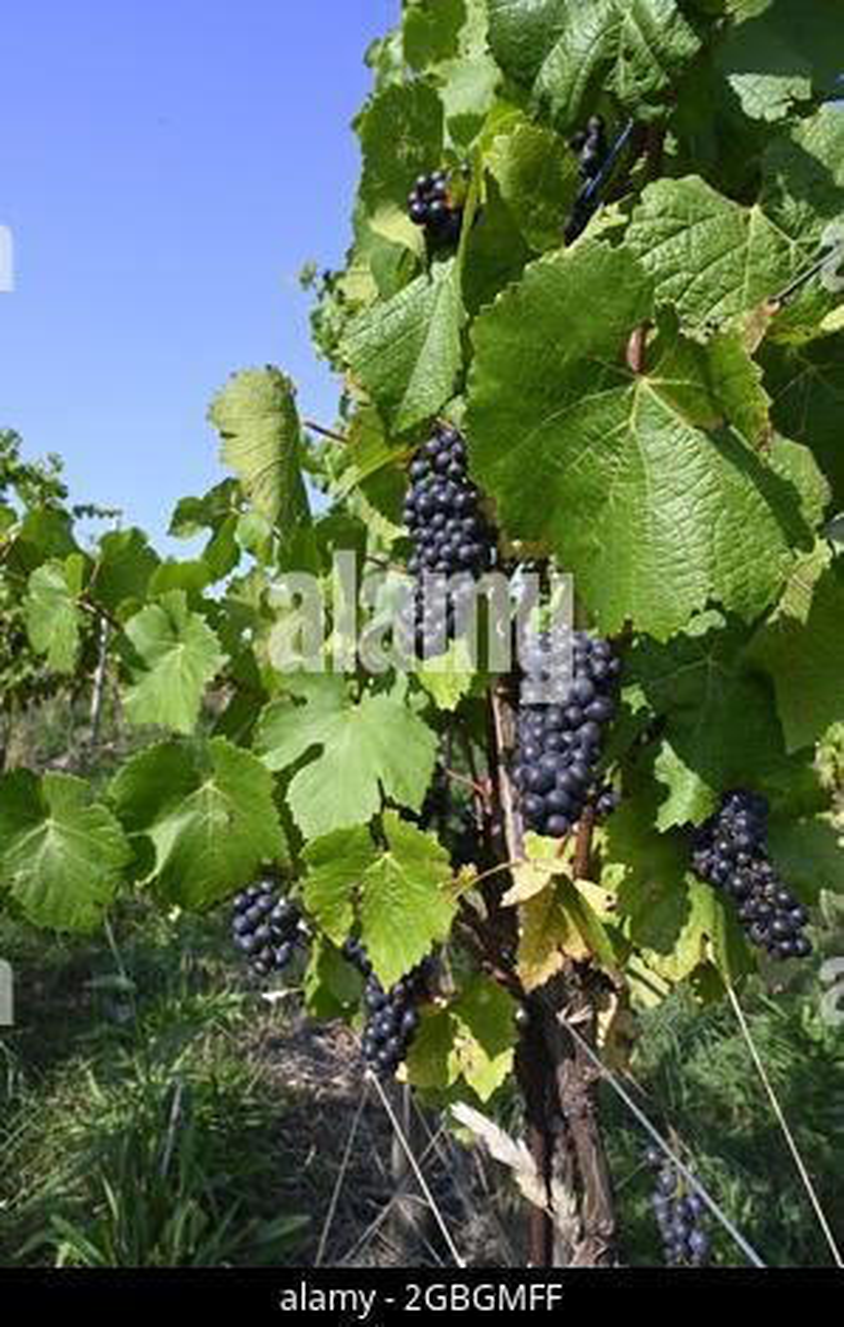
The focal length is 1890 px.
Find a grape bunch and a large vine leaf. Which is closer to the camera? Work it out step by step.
Grape bunch: pixel (444, 535), depth ≈ 104.3 cm
Large vine leaf: pixel (619, 453), depth ≈ 90.7 cm
Compare the depths: 90.7 < 104.3
Answer: large vine leaf
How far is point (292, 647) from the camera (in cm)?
119.5
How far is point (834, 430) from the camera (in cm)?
98.1
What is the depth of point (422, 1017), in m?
1.162
